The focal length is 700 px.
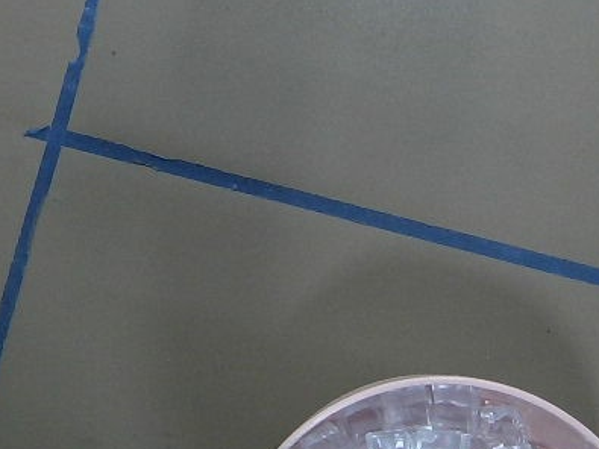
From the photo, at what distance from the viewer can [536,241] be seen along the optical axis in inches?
16.52

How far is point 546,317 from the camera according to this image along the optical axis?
1.378ft

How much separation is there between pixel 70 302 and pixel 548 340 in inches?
11.19

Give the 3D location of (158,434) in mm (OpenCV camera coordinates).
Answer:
(-84, 124, 424)

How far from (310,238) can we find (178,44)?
0.468 ft

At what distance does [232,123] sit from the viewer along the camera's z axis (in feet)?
1.379

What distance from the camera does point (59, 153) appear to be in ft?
1.384

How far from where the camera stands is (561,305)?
42.0cm

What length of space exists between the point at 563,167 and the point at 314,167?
147 mm

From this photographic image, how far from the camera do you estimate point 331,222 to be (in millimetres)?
421

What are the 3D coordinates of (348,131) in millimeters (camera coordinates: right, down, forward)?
(29, -56, 420)

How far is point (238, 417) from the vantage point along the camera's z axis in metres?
0.423

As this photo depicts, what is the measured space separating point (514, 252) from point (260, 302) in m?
0.154

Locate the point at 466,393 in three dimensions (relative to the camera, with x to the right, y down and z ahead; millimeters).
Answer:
(84, 85, 364)

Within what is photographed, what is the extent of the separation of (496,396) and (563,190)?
133 millimetres

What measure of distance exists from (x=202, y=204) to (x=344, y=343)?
0.389 ft

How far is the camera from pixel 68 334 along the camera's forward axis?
424 mm

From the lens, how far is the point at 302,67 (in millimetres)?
419
